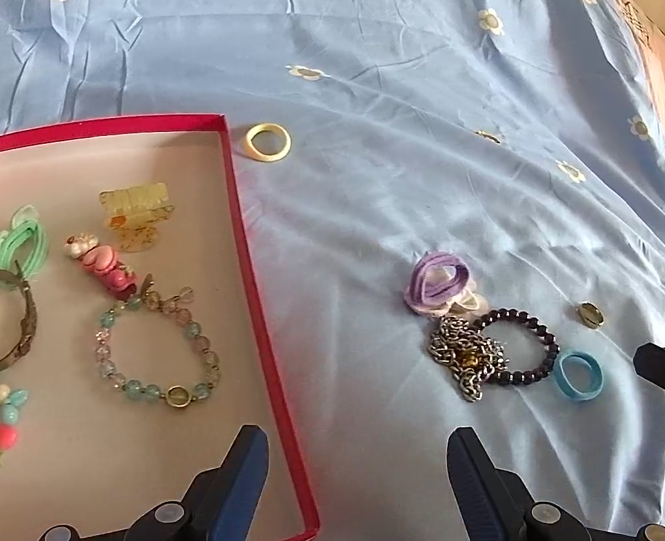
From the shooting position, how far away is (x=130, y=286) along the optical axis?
0.19 metres

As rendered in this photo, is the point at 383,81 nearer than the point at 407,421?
No

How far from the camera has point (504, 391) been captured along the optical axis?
0.20 metres

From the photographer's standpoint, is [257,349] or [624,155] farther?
[624,155]

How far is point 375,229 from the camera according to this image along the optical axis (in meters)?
0.27

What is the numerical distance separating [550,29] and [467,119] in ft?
1.26

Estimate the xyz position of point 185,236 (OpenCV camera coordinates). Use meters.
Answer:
(-0.087, -0.022, 0.228)

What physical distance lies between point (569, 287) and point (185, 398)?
0.28 m

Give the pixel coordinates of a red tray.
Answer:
[224, 295]

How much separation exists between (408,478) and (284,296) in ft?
0.37

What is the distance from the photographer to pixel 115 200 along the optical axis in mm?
198

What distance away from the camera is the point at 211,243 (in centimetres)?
22.7

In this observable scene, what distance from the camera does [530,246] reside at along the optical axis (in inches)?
11.77

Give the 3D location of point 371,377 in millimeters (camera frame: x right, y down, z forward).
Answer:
(19, 51, 187)

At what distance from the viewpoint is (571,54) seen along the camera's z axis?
0.57 meters

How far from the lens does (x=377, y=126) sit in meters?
0.34

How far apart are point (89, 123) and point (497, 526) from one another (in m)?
0.33

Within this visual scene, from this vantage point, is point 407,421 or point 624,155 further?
point 624,155
